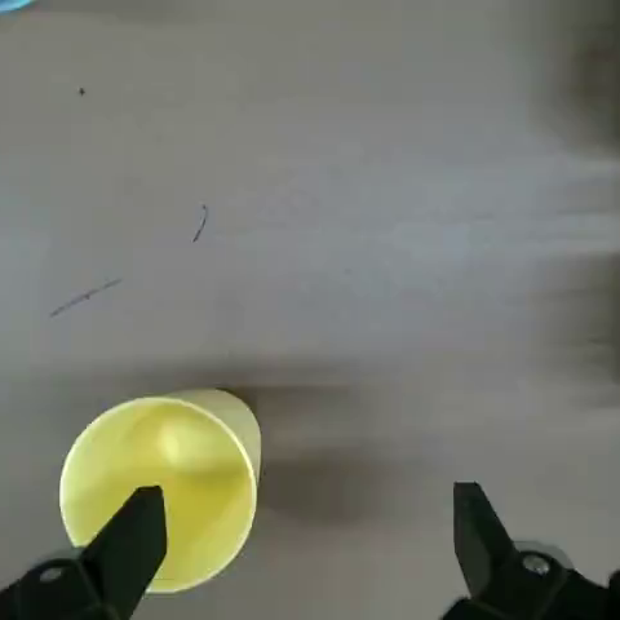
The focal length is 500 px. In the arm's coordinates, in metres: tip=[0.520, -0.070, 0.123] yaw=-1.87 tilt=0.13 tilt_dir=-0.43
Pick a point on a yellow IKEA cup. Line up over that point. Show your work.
Yellow IKEA cup: at (191, 444)
Spot straight below the gripper: (323, 415)
Gap right in the image: about -0.067 m
Gap up in the image: about -0.012 m
Image right, in the arm's axes = (cos(yaw), sin(yaw)) = (cos(-1.87), sin(-1.87)) = (-0.295, -0.956)
Image up, in the arm's axes = (-sin(yaw), cos(yaw)) = (0.956, -0.295)
Move = gap right * image right + gap up * image up = -0.067 * (-0.295, -0.956) + (-0.012) * (0.956, -0.295) = (0.008, 0.068) m
New position = tip + move = (0.520, -0.070) + (0.008, 0.068) = (0.528, -0.002) m
Distance to move = sqrt(0.008^2 + 0.068^2) = 0.068 m
Lined up already (within 0.02 m)? 0.068 >= 0.02, so no
